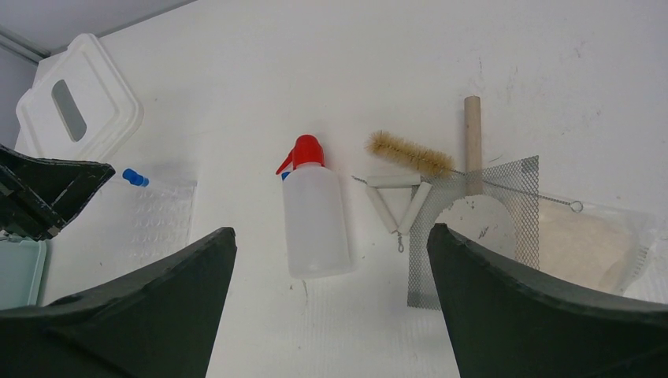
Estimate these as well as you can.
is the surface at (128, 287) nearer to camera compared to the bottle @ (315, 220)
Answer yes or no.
Yes.

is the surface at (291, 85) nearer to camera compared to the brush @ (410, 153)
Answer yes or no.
No.

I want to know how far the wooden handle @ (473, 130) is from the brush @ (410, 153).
62 mm.

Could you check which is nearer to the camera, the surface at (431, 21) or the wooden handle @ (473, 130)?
The wooden handle @ (473, 130).

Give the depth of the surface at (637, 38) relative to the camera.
311 mm.

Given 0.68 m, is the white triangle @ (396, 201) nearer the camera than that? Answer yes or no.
Yes.

